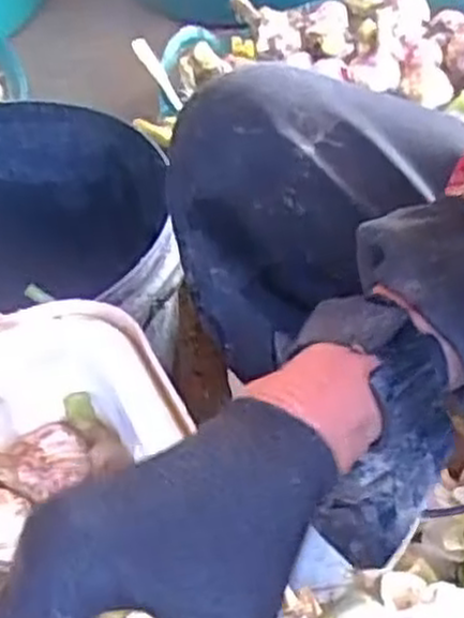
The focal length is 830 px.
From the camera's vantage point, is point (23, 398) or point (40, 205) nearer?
point (23, 398)

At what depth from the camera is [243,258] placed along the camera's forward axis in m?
0.468

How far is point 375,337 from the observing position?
0.903ft

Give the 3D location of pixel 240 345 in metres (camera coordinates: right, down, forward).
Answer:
(0.006, 0.024, 0.530)

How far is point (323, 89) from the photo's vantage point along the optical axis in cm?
44.5

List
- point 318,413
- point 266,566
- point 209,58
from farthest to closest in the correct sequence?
point 209,58
point 318,413
point 266,566

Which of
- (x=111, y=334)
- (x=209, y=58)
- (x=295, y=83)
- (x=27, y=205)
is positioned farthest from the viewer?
(x=209, y=58)

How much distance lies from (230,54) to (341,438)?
77.5 centimetres

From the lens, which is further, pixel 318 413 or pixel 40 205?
pixel 40 205

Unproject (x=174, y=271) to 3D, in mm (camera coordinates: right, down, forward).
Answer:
(-43, -28, 630)

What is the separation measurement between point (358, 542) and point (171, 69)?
0.764m

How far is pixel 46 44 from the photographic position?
1.437m

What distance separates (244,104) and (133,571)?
10.85 inches

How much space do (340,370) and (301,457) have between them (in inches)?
1.43

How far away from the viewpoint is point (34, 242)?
2.823ft

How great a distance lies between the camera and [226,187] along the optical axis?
1.467 ft

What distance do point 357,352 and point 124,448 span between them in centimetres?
27.7

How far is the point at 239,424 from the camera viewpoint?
265 millimetres

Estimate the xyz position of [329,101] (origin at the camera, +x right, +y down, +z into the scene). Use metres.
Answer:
(0.052, -0.110, 0.440)

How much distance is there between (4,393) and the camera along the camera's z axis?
0.502m

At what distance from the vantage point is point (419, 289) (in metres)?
0.292

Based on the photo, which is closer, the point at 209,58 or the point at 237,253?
the point at 237,253

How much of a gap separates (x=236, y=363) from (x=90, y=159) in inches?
13.30
